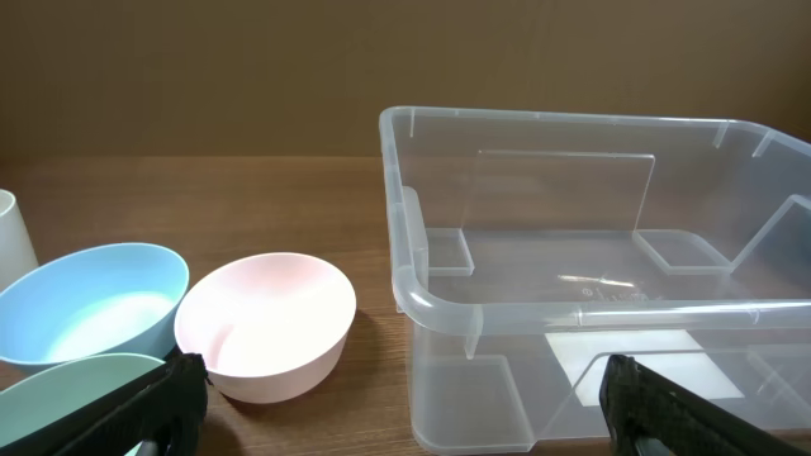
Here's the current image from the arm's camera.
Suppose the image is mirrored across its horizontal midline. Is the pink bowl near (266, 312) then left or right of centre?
left

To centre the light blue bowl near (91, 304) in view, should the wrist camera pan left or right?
left

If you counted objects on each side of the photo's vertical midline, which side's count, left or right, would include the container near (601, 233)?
right

